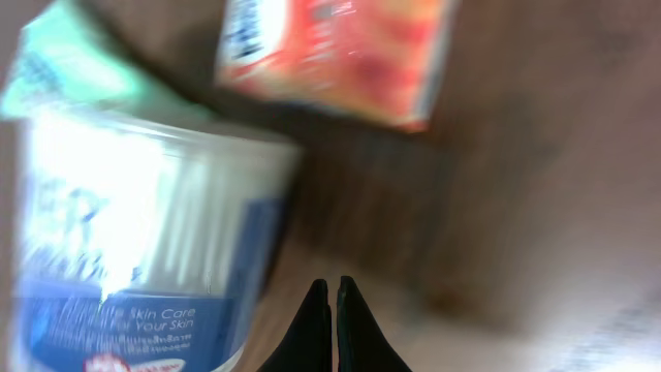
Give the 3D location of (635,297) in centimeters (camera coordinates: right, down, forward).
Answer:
(8.8, 3.2, 9.4)

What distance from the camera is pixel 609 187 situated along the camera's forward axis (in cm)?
9.6

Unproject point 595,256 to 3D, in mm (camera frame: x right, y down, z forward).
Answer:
(79, 21, 98)

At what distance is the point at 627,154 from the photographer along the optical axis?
0.310 ft

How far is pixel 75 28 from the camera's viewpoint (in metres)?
0.172

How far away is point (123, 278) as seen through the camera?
0.311 ft

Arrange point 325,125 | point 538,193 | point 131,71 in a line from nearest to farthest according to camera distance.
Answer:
point 538,193 → point 325,125 → point 131,71

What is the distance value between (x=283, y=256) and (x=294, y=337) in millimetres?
80

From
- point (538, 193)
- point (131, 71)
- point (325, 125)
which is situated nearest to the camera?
point (538, 193)

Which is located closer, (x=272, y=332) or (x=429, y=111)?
(x=429, y=111)

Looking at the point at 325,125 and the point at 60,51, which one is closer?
the point at 325,125

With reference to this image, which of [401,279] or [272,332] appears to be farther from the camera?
[272,332]

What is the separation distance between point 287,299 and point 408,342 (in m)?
0.051

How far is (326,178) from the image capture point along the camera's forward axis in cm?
13.3

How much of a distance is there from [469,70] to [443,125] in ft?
0.064

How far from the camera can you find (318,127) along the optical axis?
135 millimetres

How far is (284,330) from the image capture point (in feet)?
0.468

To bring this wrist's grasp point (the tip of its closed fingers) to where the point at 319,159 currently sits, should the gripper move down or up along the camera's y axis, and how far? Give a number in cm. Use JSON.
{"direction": "up", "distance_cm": 4.5}

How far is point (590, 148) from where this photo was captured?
0.098 m

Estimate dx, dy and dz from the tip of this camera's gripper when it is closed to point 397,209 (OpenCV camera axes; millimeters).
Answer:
(26, -26, 27)

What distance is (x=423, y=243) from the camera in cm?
11.8

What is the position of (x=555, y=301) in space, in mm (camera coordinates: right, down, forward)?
(70, 36, 102)

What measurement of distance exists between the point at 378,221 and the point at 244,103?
0.259 feet

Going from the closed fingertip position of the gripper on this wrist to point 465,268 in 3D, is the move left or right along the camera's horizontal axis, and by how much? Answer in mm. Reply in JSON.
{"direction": "right", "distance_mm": 47}

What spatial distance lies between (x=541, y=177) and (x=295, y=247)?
0.302ft

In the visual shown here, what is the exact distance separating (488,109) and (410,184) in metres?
0.035

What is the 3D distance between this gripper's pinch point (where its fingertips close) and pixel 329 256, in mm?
39
